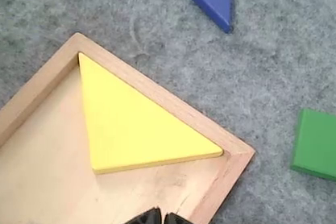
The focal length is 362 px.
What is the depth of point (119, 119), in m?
0.194
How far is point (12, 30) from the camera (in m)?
0.214
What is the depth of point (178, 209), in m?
0.190
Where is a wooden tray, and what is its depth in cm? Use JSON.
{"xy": [36, 180], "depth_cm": 18.8}
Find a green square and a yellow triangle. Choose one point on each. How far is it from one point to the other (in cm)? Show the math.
Green square: at (327, 144), depth ≈ 20.1 cm
Yellow triangle: at (128, 127), depth ≈ 19.3 cm
Offset across the image ≈ 10.9 cm
Depth offset = 20.1 − 19.3 = 0.8 cm
Total distance = √(offset across the image² + depth offset²) = √(10.9² + 0.8²) = 10.9 cm
